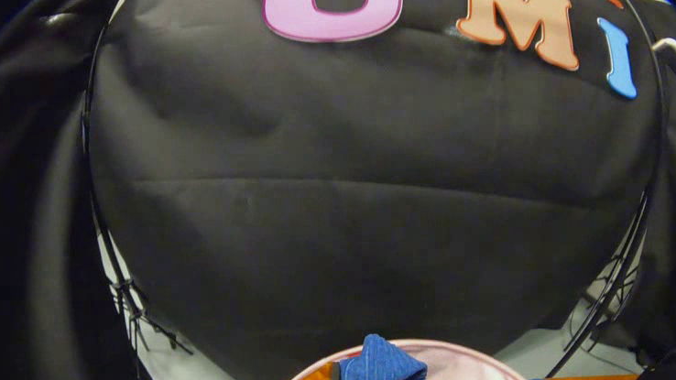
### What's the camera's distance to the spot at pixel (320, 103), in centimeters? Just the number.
45.9

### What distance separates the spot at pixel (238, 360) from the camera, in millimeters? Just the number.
600

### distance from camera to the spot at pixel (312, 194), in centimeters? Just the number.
49.6

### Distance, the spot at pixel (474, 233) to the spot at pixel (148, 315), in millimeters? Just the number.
816

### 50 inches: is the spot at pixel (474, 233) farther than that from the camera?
Nope

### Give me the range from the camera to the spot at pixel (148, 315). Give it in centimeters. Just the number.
57.6

